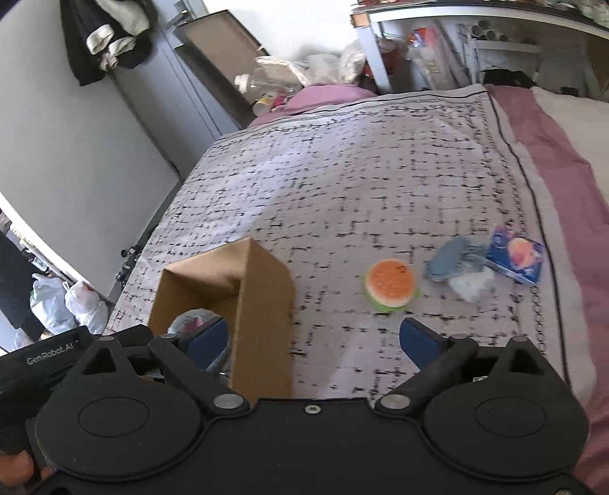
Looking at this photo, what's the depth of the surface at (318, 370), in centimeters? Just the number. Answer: 28
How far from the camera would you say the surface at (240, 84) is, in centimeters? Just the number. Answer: 80
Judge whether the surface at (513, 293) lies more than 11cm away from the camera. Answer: Yep
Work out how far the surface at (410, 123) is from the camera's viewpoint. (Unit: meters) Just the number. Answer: 0.50
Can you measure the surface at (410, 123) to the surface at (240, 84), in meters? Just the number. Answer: 0.60
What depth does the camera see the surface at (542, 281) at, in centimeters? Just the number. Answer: 24
